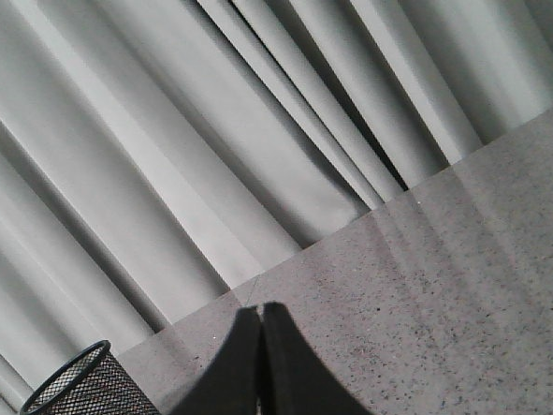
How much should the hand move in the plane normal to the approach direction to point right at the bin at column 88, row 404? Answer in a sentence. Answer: 5.8 in to the left and 8.5 in down should do it.
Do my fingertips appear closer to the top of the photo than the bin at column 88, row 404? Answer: Yes.
